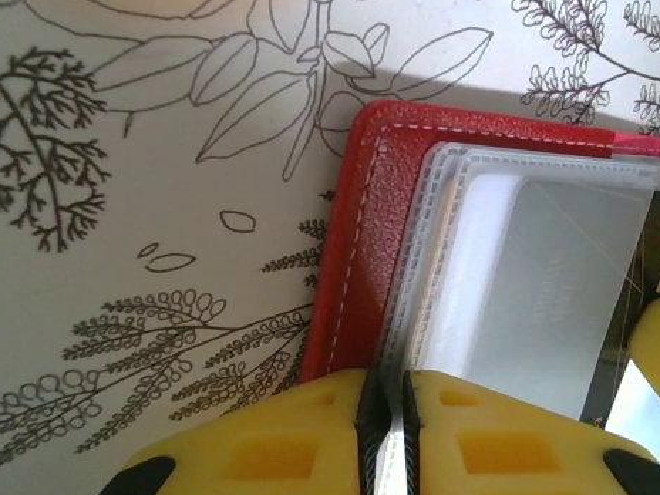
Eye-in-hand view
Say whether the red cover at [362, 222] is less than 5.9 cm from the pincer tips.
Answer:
Yes.
